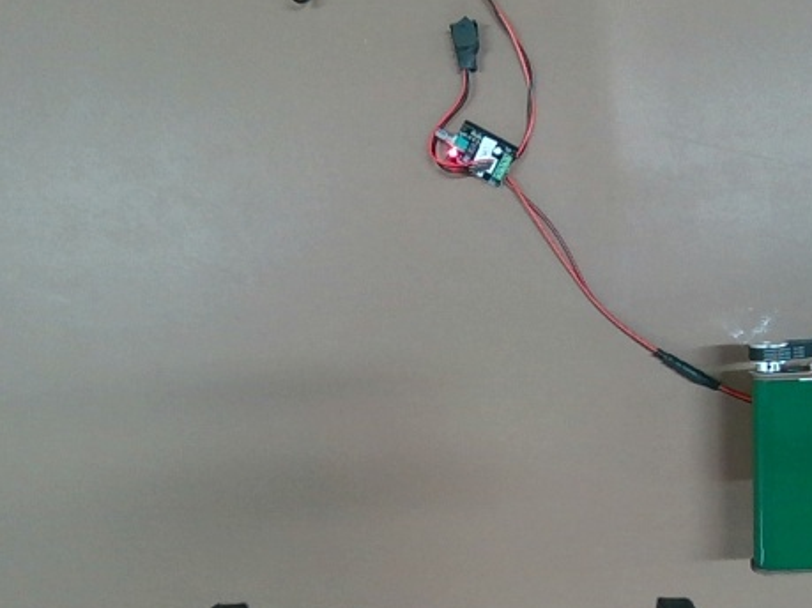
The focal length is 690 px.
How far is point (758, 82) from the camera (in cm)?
53.7
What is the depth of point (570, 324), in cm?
57.4
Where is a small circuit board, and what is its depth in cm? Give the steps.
Pixel: (482, 151)
Edges: (454, 138), (508, 168)
Size in the image = √((508 − 454)² + (168 − 138)²) = 62 px
Actual size ≈ 4.9 cm
Distance from the camera = focal length × actual size / size in the image = 690 × 4.9 / 62 = 54.5 cm
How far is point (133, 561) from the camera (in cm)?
62.8
